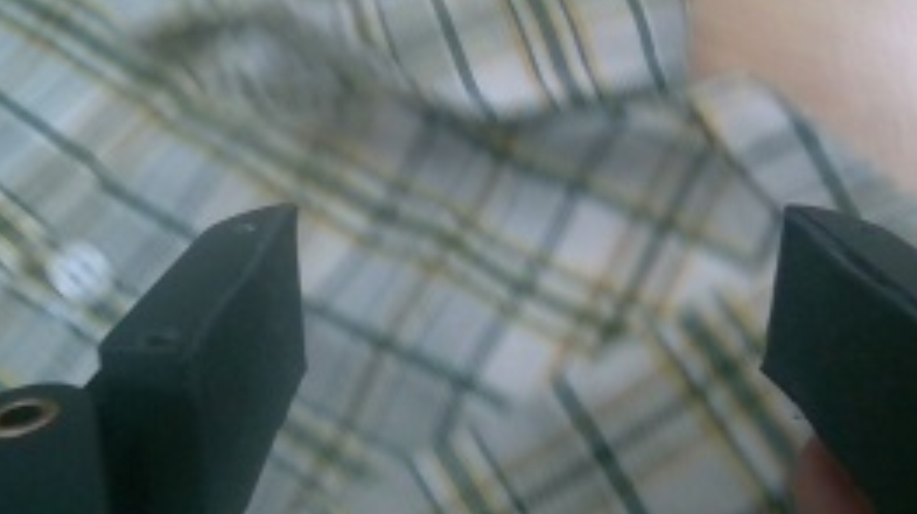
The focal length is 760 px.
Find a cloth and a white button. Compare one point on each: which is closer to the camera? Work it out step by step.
Cloth: pixel (96, 40), depth ≈ 17.9 cm
White button: pixel (82, 277), depth ≈ 14.7 cm
Comparison: 14.7 < 17.9
Closer: white button
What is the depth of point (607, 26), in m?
0.147
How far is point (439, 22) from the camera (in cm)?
14.8
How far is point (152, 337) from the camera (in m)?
0.067
